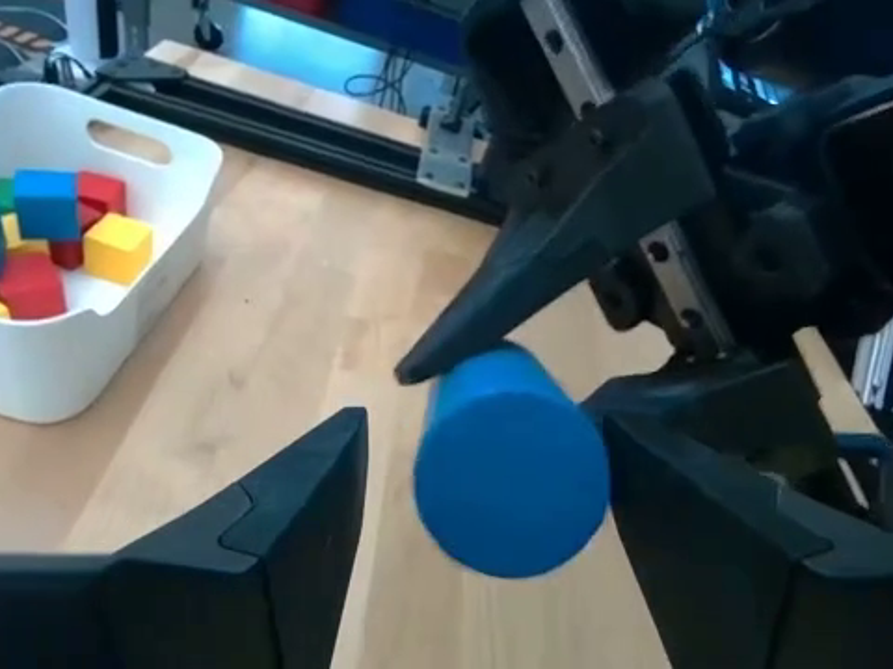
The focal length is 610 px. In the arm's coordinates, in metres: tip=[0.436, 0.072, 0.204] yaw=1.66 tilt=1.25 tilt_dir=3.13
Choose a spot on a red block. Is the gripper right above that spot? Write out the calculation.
Red block: pixel (28, 287)
Going straight down, the gripper lands at: (485, 445)
Error right in the image ≈ -0.192 m
Error up in the image ≈ 0.197 m
Image right, in the arm's axes = (cos(yaw), sin(yaw)) = (cos(1.66), sin(1.66)) = (-0.089, 0.996)
Image up, in the arm's axes = (-sin(yaw), cos(yaw)) = (-0.996, -0.089)
Move = error right · image right + error up · image up = -0.192 · (-0.089, 0.996) + 0.197 · (-0.996, -0.089) = (-0.179, -0.209) m
New position = tip + move = (0.436, 0.072) + (-0.179, -0.209) = (0.257, -0.137) m
Distance to move = √((-0.179)² + (-0.209)²) = 0.275 m
Lined up (within 0.02 m)? 0.275 ≥ 0.02, so no
